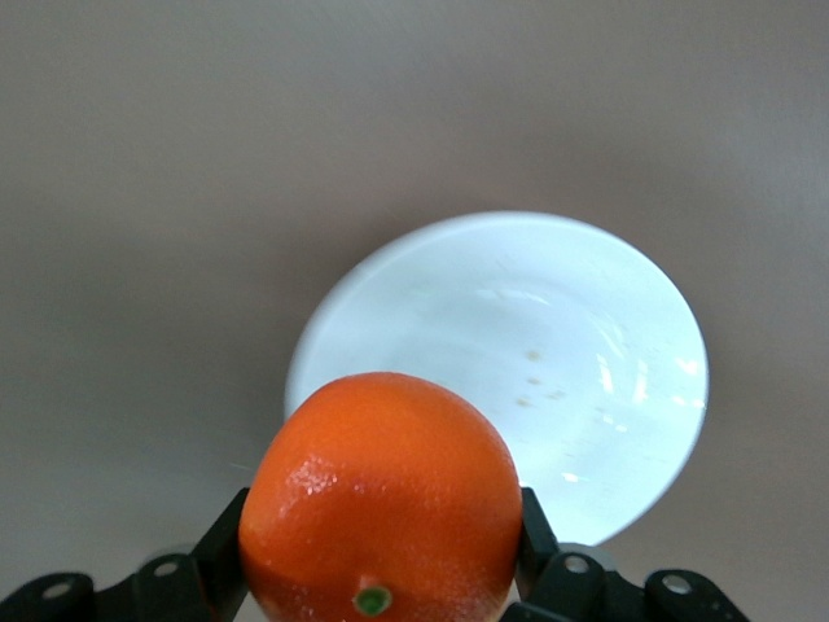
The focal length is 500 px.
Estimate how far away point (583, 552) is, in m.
0.113
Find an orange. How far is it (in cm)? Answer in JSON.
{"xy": [381, 515], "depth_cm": 10.9}
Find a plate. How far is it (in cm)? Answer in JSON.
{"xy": [527, 311], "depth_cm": 26.7}
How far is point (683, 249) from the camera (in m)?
0.279
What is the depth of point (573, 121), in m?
0.251
